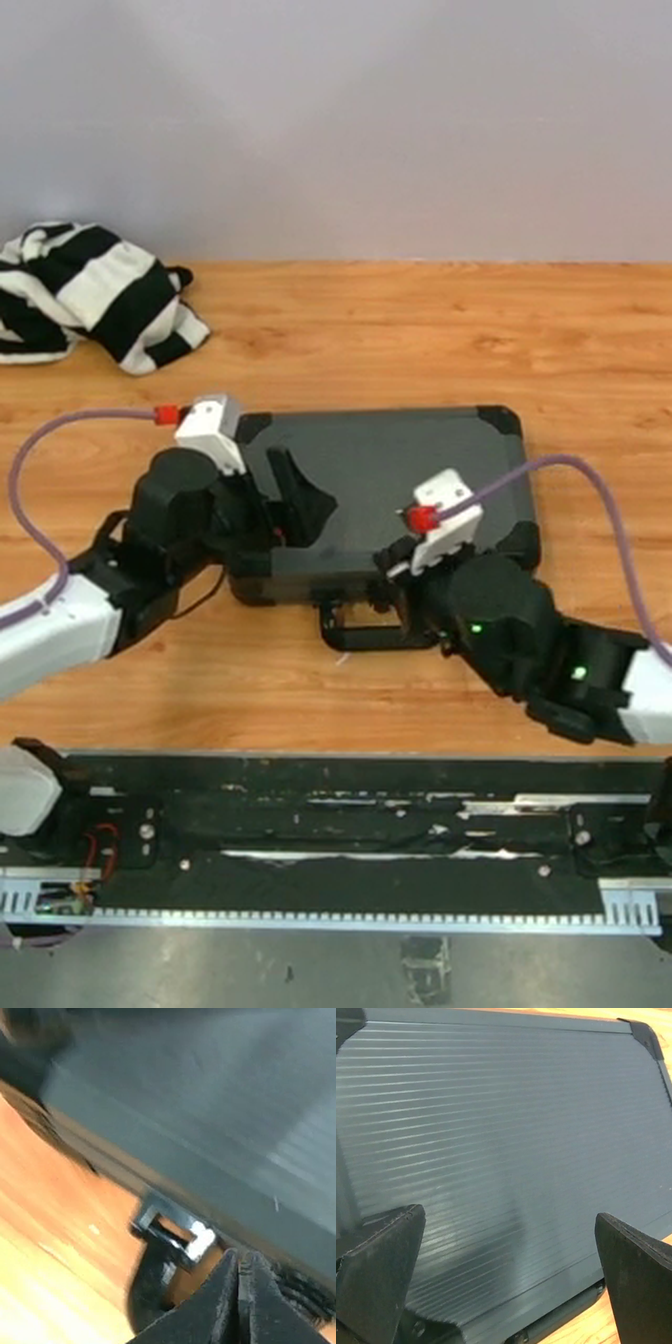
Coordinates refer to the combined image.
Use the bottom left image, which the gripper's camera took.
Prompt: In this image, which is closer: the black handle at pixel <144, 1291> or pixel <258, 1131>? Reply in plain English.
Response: Of the black handle at pixel <144, 1291> and pixel <258, 1131>, nearest the camera position is pixel <258, 1131>.

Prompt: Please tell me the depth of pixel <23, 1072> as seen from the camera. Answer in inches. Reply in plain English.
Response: Seen from the camera, pixel <23, 1072> lies at a depth of 8.2 inches.

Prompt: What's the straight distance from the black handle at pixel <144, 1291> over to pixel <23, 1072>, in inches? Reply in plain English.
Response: The straight-line distance between the black handle at pixel <144, 1291> and pixel <23, 1072> is 4.0 inches.

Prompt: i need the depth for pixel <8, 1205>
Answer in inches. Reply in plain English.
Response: From the lens, pixel <8, 1205> is about 11.7 inches away.

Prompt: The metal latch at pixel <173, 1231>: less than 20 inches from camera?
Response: Yep

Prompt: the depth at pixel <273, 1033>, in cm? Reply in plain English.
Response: The estimated depth of pixel <273, 1033> from the camera is 19.8 centimeters.

